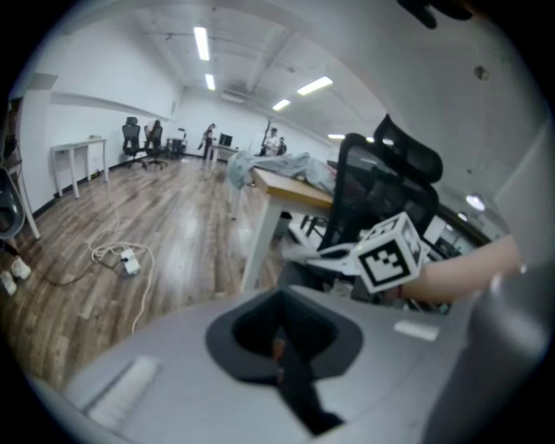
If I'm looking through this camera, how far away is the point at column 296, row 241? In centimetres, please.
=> 151.0 cm
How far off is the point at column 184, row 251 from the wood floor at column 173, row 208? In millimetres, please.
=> 786 mm
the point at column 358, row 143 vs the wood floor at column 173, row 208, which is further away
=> The wood floor at column 173, row 208
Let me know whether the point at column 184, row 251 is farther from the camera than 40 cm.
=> Yep
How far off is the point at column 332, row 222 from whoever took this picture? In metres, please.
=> 0.399 m
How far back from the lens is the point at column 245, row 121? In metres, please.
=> 4.414 m
